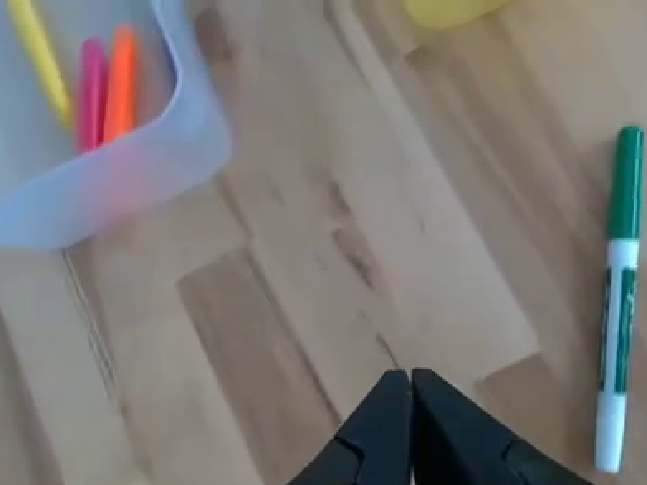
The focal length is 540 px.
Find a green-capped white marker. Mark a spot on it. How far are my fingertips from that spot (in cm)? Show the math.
Where the fingertips would meet: at (411, 391), depth ≈ 10.9 cm
Green-capped white marker: at (626, 196), depth ≈ 21.1 cm
Ahead = object depth - fingertip depth = 21.1 - 10.9 = 10.2 cm
Right of the fingertips ≈ 9.5 cm
Down from the fingertips ≈ -6.0 cm
Straight-line distance = √(ahead² + right² + down²) = √(10.2² + 9.5² + (-6.0)²) = 15.2 cm
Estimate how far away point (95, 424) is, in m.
0.247
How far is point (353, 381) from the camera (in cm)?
23.0
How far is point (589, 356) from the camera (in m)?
0.216
